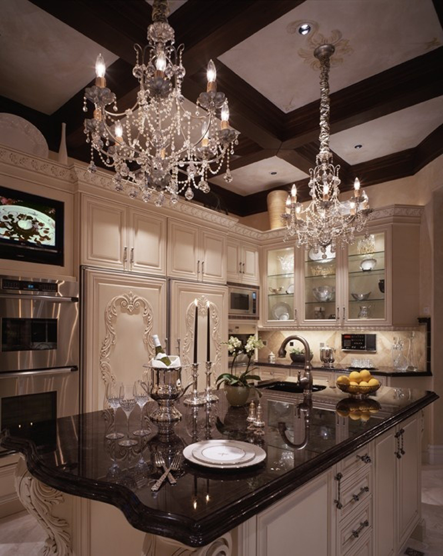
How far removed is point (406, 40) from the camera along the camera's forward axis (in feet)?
8.14

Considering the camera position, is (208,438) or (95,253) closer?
(208,438)

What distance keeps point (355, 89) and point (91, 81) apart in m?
1.98

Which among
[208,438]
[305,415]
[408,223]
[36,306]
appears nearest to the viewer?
[208,438]

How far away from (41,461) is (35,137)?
2601 mm

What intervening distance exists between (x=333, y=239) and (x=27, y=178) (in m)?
2.35

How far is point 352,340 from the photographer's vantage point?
4562 millimetres

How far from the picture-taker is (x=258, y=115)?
10.4 ft

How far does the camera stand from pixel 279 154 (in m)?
3.81

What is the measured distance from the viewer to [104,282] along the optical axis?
319 cm

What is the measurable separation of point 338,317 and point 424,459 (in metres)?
1.62

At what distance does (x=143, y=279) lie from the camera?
11.4 feet

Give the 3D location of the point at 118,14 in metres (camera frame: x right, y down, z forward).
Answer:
(-0.56, -1.44, 2.13)

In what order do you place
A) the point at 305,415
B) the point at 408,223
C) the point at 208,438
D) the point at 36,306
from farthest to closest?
the point at 408,223 > the point at 36,306 > the point at 305,415 > the point at 208,438

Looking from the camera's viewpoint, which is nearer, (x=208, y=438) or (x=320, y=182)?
(x=208, y=438)

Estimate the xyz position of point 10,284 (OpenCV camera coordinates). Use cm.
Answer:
(-143, 4, 266)

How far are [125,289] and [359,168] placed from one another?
306cm

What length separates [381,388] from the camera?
9.21ft

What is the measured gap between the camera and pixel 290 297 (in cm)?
502

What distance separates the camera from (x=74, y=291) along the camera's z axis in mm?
2980

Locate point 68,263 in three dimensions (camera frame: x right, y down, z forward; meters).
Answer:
(-1.20, -0.12, 3.06)

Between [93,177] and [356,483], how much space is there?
276cm

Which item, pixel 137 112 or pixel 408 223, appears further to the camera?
pixel 408 223
